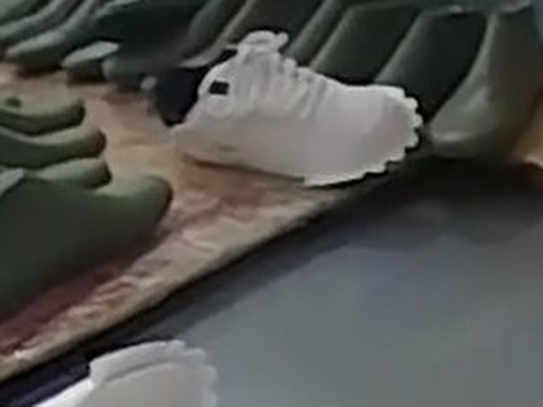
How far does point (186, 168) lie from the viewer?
4.624 ft

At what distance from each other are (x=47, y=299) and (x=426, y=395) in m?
0.328

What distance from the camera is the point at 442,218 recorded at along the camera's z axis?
4.174ft

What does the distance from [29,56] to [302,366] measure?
794 mm

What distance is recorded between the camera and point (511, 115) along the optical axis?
1336 mm

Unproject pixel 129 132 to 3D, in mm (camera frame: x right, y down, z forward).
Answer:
(-155, -77, 1521)

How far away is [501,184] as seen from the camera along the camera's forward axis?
4.205 ft

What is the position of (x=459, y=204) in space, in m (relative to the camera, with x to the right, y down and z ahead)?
(0.173, 0.001, 1.283)

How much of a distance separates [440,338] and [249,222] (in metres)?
0.259

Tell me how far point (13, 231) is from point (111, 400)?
0.309 m

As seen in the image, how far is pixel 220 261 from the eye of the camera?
3.949 feet

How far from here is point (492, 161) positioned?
4.263 ft

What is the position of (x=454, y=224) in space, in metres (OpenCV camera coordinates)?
(0.164, 0.018, 1.255)

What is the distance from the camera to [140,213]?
122.7cm

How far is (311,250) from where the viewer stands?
1.240 metres

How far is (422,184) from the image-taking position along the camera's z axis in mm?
1304
